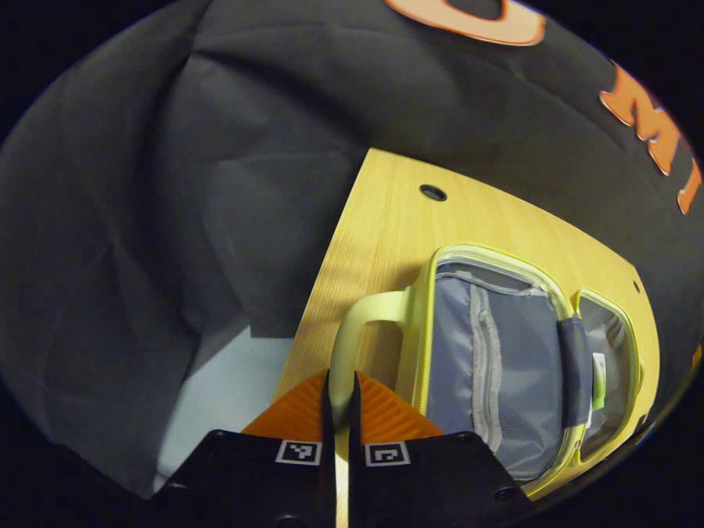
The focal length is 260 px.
the wooden table seen at column 391, row 217 or the small yellow-green suitcase seen at column 493, row 358 in front - the small yellow-green suitcase
the spot at column 199, row 266 or the spot at column 136, row 202 in front - the spot at column 136, row 202
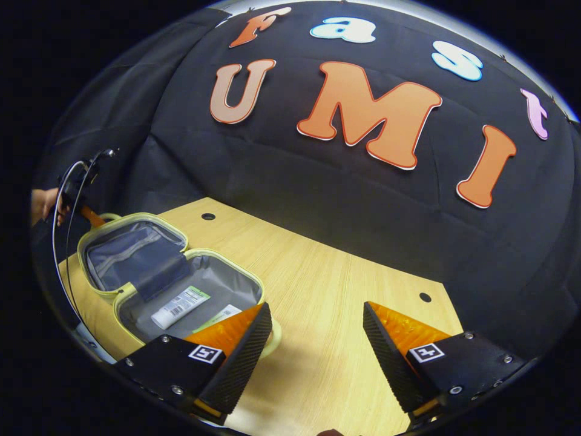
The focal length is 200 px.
the table seen at column 319, row 315 or the white tube seen at column 173, row 307 in front - the white tube
the spot at column 328, row 332 or the spot at column 360, row 92 in front - the spot at column 328, row 332
